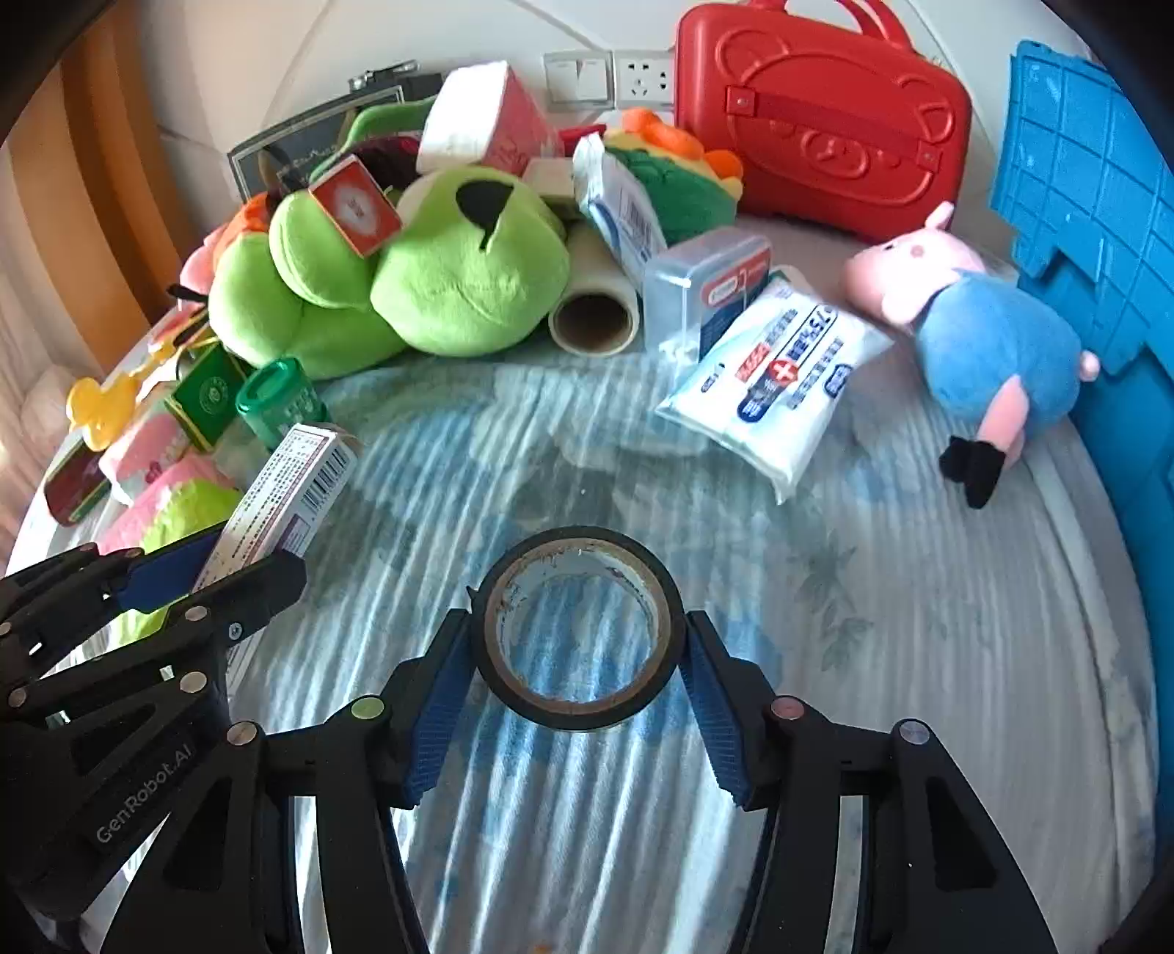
**Question:** If the black tape roll started tipping sideways toward the wipes pack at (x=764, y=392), which side of the black tape roll, right or left as the camera sees it, would need a brace? Return JSON.
**Answer:** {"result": "right"}

**Question:** Which way, left or right in the camera view, would the black tape roll need to slide to close the horizontal gap with the wipes pack? Return JSON.
**Answer:** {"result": "right"}

